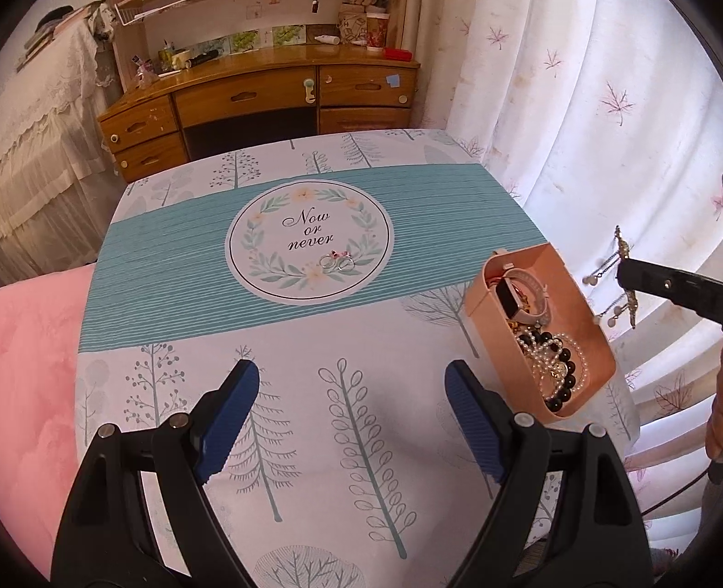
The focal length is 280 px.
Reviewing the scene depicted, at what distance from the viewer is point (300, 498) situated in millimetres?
179

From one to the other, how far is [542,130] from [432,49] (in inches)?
21.07

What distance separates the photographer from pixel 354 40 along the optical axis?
852 mm

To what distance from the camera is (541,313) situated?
0.250 meters

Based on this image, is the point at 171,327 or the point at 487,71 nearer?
the point at 171,327

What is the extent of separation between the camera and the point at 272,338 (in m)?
0.252

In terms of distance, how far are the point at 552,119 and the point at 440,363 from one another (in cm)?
49.6

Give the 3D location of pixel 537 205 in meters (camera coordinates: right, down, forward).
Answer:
(0.340, -0.165, 0.447)

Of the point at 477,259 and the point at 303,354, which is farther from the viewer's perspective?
the point at 477,259

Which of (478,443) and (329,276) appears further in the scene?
(329,276)

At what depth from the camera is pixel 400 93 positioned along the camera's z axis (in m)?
0.801

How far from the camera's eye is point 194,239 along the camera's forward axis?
1.016 ft

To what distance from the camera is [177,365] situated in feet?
0.742

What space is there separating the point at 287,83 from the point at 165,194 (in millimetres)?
622

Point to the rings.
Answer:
(335, 262)

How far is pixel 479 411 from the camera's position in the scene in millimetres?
84

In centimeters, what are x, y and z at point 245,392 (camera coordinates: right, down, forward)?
(-4.6, 4.0, 10.0)

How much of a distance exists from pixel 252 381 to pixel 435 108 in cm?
90.3
